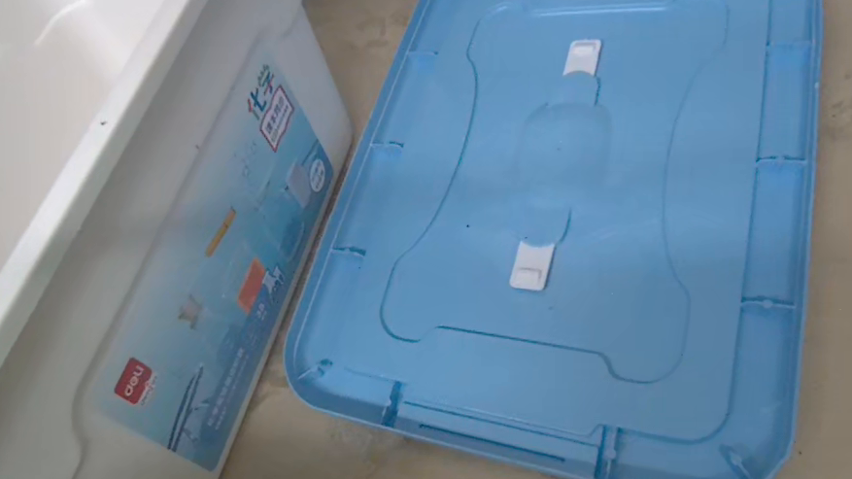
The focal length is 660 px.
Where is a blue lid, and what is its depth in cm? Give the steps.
Pixel: (550, 311)
Opposite edges: (346, 179), (811, 216)
Size in the image = √((811 − 346)² + (216 − 179)²) = 466 px
Real size ≈ 25.1 cm
Depth = focal length × real size / size in the image = 660 × 25.1 / 466 = 35.5 cm
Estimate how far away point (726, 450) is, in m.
0.274
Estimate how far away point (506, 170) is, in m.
0.381
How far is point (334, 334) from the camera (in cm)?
36.9
